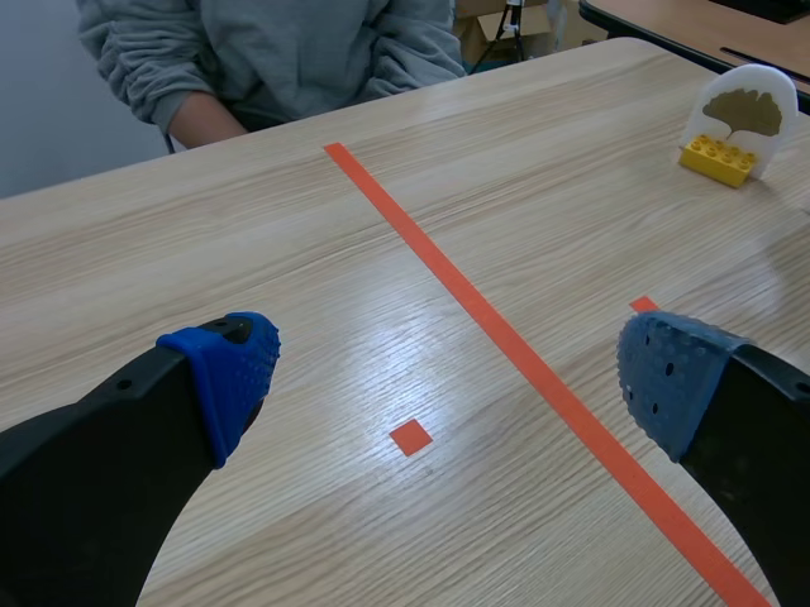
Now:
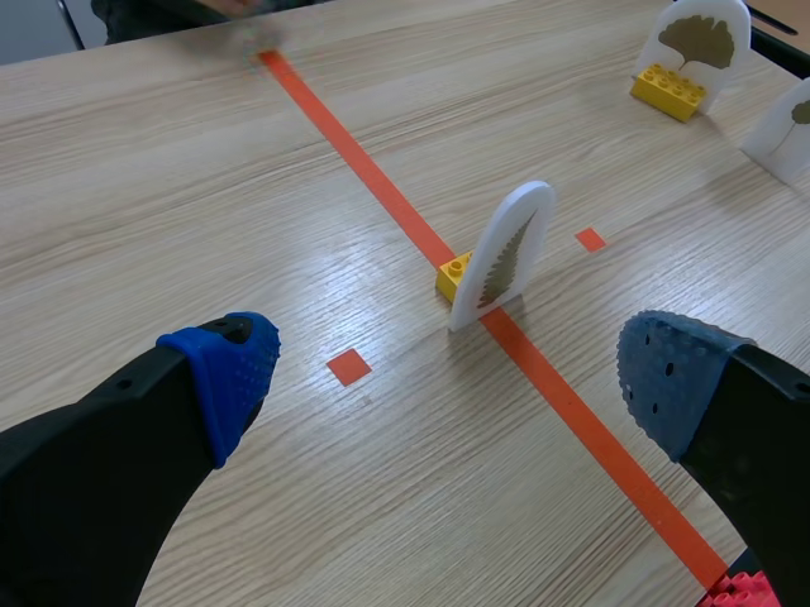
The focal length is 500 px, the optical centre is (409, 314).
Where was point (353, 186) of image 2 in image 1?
[412, 263]
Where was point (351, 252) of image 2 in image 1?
[411, 325]
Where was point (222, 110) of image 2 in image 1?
[292, 198]
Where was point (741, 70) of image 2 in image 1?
[791, 134]
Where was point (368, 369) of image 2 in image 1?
[430, 440]
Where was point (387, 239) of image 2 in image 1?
[445, 312]
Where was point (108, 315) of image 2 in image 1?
hidden
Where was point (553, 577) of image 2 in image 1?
out of view
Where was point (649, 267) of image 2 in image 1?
hidden
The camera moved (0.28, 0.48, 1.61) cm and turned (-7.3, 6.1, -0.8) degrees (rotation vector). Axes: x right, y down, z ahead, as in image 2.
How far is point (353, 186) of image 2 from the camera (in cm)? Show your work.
In image 1: (412, 263)
Lens distortion: small
With the camera's turn undone = (412, 263) rotated by (7.3, -6.1, 0.8) degrees = (359, 197)
Shift in y = 197 - 186 = 11 px
Pixels from centre = 197 - 314 = -117 px
Depth = (focal length * move down - pixels from centre * move ahead) / shift = (500 * 0.48 - (-117) * 1.61) / 11 = (240 - (-188.37)) / 11 = 428.37 / 11 = 38.9 cm
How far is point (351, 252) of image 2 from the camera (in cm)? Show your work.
In image 1: (411, 325)
Lens distortion: small
With the camera's turn undone = (411, 325) rotated by (7.3, -6.1, 0.8) degrees = (358, 261)
Shift in y = 261 - 252 = 9 px, too small to triangulate
Estimated depth ≈ 35.0 cm
